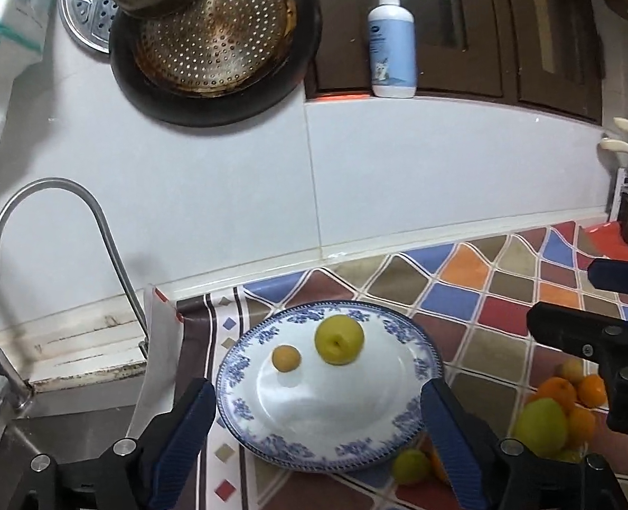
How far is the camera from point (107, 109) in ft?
0.954

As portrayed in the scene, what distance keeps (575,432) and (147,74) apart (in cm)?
50.5

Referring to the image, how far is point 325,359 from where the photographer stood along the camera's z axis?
30.2cm

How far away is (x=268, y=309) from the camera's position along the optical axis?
1.332 ft

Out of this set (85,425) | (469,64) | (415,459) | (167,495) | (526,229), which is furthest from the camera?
(526,229)

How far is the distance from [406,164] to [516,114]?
22.8 centimetres

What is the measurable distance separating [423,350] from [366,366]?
6.0 centimetres

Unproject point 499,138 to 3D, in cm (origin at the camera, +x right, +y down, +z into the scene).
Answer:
(28.4, -19.0, 42.4)

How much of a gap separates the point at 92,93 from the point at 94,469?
1.264 ft

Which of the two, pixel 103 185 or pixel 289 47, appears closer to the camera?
pixel 289 47

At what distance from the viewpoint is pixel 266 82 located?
11.82 inches

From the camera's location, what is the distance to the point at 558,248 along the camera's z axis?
1.542 ft

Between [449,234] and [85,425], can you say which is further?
[449,234]

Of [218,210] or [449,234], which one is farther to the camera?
[449,234]

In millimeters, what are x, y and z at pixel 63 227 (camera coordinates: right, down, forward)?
(-322, -47, 327)

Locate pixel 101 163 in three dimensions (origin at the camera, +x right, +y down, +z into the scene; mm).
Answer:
(-249, -117, 315)

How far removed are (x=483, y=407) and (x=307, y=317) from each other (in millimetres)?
222

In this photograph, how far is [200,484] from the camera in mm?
203

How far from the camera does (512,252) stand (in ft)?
1.491

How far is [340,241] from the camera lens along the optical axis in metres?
0.435

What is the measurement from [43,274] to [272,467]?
0.398 metres

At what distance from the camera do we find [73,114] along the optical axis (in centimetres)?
27.8

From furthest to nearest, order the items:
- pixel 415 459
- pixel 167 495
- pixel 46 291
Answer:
1. pixel 46 291
2. pixel 415 459
3. pixel 167 495
